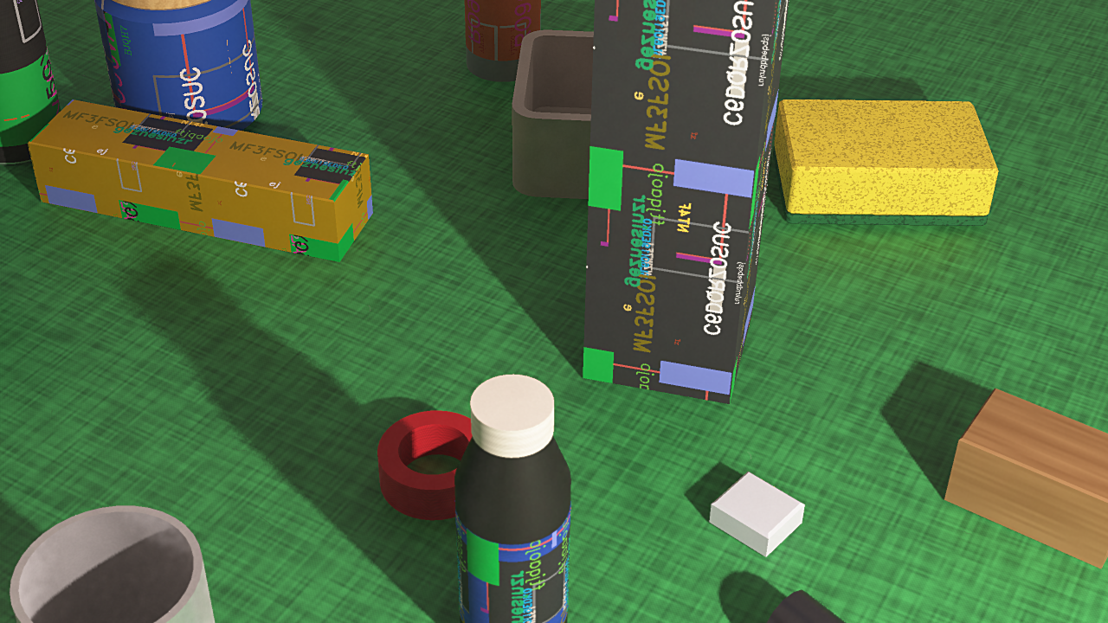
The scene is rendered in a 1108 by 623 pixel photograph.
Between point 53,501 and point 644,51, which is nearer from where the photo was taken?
point 644,51

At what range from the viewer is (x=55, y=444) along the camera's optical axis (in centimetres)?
72.7

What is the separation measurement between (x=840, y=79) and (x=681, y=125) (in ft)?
1.162

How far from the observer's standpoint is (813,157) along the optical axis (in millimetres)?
852

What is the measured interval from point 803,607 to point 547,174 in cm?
33.3

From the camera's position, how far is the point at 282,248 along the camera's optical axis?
0.841 metres

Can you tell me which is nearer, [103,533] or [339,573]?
[103,533]

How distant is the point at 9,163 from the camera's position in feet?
2.939

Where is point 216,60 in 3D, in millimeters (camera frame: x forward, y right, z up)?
(884, -189, 141)

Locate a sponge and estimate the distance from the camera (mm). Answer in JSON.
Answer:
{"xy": [883, 163], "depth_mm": 848}

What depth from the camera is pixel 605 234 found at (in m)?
0.708

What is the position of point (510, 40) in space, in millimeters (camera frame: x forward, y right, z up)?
(962, -27, 165)

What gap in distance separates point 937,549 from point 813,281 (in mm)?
190

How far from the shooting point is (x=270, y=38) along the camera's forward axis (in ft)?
3.340

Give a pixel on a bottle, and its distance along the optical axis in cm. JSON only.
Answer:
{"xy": [512, 508], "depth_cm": 57.2}

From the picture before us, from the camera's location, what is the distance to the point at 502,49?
37.99 inches

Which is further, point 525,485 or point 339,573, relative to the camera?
point 339,573

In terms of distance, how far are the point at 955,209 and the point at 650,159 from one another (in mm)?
254

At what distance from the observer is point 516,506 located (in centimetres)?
57.2
